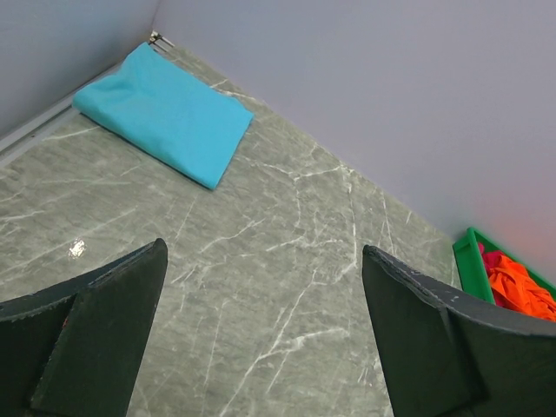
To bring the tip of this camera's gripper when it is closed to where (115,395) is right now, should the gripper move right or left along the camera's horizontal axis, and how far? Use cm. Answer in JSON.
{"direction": "left", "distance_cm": 4.4}

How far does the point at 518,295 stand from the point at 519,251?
17.9 cm

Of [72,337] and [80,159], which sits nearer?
[72,337]

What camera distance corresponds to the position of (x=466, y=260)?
75.9 cm

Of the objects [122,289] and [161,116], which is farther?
[161,116]

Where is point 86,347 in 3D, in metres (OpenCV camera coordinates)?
(-0.050, 0.036, 0.088)

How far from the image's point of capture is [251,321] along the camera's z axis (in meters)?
0.41

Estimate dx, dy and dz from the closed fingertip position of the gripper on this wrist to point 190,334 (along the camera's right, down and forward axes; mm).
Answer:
(-87, 116, 215)

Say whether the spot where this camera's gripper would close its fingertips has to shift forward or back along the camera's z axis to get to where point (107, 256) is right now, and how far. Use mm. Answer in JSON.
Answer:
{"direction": "forward", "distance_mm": 213}

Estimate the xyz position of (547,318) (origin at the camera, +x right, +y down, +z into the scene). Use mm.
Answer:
(573, 228, 711)

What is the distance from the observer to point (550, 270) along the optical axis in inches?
33.29

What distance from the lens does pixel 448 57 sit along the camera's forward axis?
589 mm

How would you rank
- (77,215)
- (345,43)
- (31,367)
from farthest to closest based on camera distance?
(345,43)
(77,215)
(31,367)

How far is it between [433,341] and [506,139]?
72.9cm

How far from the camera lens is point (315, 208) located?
0.61 m

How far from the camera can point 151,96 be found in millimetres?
505

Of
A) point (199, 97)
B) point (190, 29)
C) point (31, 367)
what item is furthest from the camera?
point (190, 29)

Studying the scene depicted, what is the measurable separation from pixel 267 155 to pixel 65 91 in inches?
12.66

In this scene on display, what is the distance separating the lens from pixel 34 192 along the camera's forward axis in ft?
1.17

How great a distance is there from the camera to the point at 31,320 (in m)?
0.07

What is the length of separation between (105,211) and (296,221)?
286 mm

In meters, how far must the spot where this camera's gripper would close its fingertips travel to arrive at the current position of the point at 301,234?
0.40

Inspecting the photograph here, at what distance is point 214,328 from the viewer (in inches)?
15.03

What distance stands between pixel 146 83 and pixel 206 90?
0.11 metres

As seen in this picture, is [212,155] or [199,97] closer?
[212,155]

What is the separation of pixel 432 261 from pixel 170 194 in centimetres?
56.3

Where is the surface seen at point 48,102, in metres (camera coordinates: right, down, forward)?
(-0.300, -0.143, 0.442)
